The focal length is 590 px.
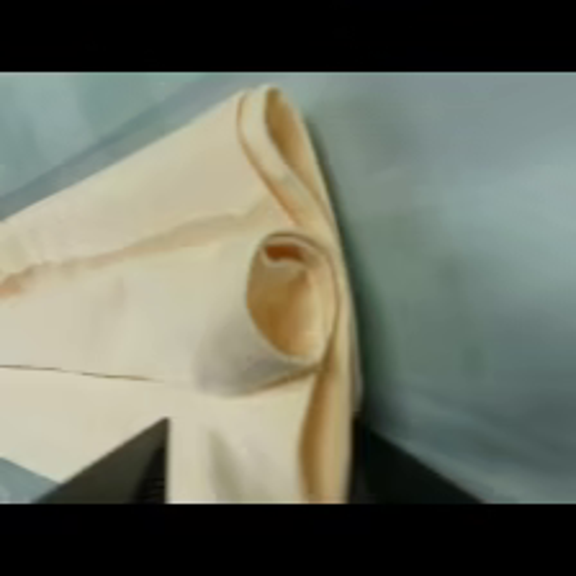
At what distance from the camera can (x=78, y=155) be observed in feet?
0.71

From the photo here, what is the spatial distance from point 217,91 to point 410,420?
0.10m

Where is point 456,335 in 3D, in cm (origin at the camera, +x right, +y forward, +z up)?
(5.0, 14.3, -0.4)

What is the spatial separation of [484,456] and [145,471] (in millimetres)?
91

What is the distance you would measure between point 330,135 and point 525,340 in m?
0.07

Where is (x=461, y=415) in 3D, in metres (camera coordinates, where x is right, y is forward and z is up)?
(0.055, 0.153, -0.025)

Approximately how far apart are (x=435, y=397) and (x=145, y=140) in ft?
0.39

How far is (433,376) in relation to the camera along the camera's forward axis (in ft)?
0.51

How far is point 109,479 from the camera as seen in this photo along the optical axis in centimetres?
14.3

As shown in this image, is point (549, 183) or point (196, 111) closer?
point (549, 183)

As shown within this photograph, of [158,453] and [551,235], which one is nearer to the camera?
[551,235]

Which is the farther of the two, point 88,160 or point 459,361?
point 88,160

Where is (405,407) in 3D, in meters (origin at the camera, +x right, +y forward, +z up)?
(0.043, 0.165, -0.025)

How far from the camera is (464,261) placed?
132mm

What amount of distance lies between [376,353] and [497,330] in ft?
0.12

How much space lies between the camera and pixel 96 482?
0.14 m

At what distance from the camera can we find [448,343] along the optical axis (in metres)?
0.15

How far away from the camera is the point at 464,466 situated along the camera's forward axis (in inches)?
6.23

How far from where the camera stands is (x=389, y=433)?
174mm

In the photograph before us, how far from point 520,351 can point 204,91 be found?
105mm

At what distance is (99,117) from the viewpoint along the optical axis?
0.651 ft
